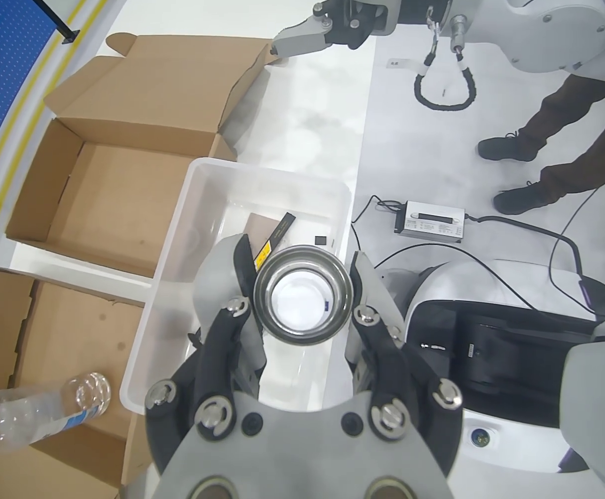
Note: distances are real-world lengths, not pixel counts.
* **Euclidean distance point (50, 209) to point (551, 163):** 177.7 centimeters
* **Euclidean distance point (543, 302) to point (299, 61):** 84.9 centimeters
* **Euclidean distance point (269, 139) to point (65, 163):** 37.4 centimeters
* **estimated depth of point (543, 302):** 61.4 centimeters
* **point (551, 163) depth value:** 104.3 centimeters
* **point (289, 0) camera range:** 46.4 centimeters
* **point (50, 209) z distance from camera:** 39.3 centimeters
* **distance from camera to point (65, 163):** 40.4 centimeters
